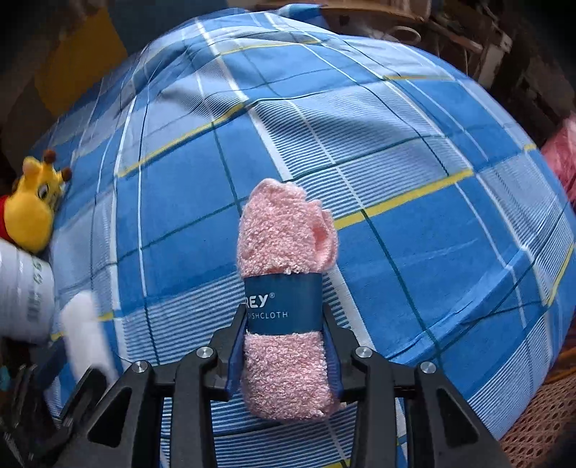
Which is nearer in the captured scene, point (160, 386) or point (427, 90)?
point (160, 386)

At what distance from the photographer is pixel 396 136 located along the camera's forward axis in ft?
0.52

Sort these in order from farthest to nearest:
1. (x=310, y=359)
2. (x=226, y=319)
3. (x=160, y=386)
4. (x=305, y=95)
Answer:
(x=305, y=95) > (x=226, y=319) > (x=310, y=359) > (x=160, y=386)

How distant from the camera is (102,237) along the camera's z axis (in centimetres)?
17.2

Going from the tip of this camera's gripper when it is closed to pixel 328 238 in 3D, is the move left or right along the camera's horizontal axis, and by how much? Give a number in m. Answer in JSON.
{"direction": "right", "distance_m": 0.020}

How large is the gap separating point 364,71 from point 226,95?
0.583 ft

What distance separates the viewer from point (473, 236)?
12.3cm

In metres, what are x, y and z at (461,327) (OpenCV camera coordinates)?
(0.116, 0.049, 0.102)

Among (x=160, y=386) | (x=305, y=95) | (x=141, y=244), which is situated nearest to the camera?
(x=160, y=386)

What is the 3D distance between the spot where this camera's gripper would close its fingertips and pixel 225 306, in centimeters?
3.8

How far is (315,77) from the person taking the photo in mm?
202

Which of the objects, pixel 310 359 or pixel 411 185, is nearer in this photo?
pixel 310 359

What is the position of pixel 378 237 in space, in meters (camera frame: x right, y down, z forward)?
(0.062, -0.010, 0.135)

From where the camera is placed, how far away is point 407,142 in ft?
0.51

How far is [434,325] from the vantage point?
10.8cm

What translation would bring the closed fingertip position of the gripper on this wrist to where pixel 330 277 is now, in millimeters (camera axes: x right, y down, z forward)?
(27, -21, 3)

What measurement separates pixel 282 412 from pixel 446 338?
10.6cm

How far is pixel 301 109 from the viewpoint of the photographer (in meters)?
0.17

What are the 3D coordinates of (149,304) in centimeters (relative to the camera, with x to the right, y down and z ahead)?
(-10.1, 4.0, 14.2)

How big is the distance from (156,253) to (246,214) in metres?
0.10

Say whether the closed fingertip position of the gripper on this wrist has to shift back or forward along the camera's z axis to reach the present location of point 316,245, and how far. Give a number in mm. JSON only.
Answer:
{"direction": "back", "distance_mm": 26}

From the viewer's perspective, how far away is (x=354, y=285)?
128mm

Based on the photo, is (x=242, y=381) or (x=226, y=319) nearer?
(x=242, y=381)

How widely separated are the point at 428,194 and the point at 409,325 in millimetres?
99

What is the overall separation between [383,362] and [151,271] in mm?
165

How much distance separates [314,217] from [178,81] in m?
0.32

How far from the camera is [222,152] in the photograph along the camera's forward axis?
17.7 cm
